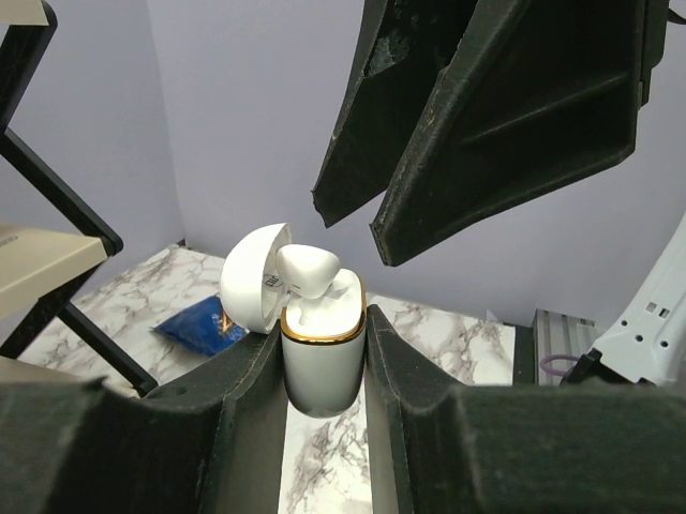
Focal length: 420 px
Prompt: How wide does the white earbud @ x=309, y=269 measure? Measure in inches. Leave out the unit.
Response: 0.7

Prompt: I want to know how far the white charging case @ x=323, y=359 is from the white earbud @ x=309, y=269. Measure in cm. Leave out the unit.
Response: 2.5

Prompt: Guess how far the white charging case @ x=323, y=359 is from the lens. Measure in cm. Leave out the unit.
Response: 10.2

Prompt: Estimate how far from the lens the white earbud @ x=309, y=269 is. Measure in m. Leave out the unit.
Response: 0.114

